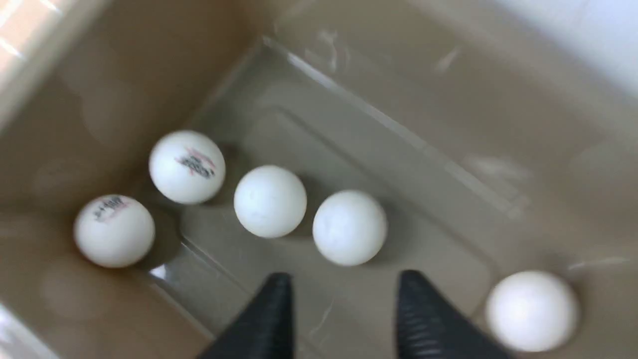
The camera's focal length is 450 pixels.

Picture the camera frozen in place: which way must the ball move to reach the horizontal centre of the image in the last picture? right
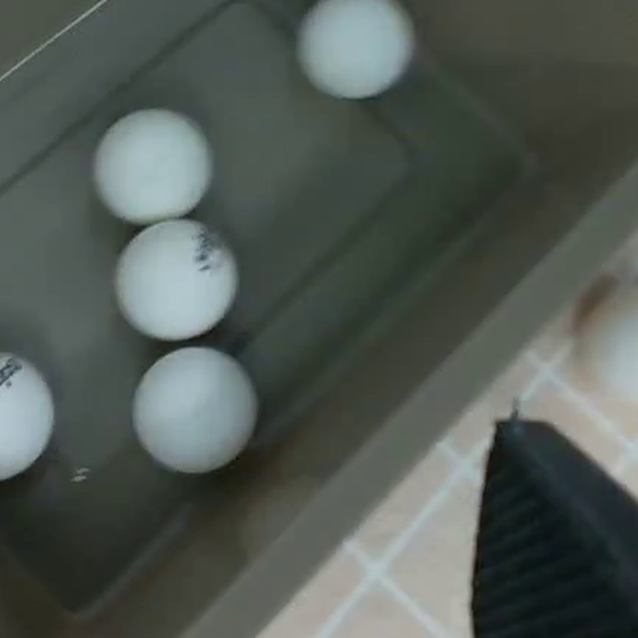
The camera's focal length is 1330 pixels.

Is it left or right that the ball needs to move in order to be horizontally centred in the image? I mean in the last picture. right
